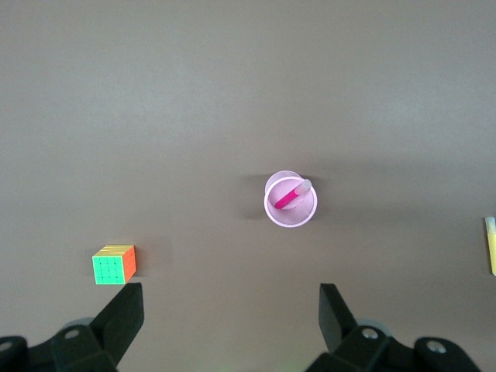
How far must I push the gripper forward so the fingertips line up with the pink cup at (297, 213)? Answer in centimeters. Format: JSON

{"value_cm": 41.1}

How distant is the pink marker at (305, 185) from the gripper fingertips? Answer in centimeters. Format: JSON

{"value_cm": 35.8}

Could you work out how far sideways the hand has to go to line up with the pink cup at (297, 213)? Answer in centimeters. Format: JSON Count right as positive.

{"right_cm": 9.9}

